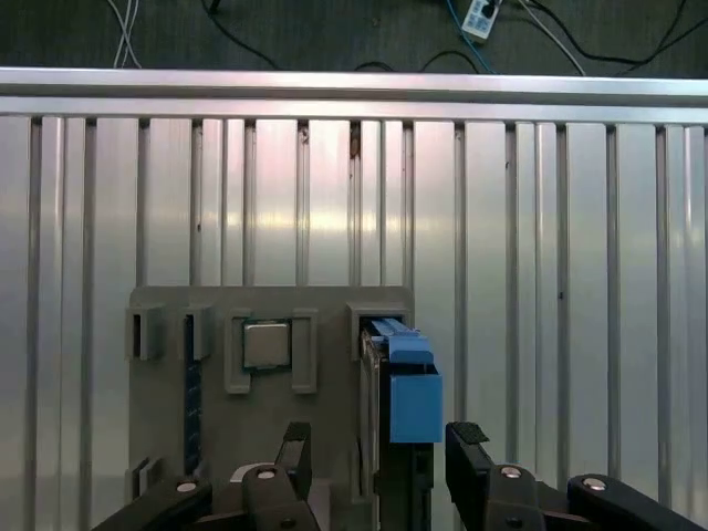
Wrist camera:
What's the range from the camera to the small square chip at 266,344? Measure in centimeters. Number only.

31.0

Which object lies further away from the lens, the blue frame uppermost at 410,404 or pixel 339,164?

pixel 339,164

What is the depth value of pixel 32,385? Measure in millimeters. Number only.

324

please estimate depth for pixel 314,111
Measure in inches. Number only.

13.1

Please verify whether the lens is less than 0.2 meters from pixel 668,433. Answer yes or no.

no

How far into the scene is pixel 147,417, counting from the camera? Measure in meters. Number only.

0.316

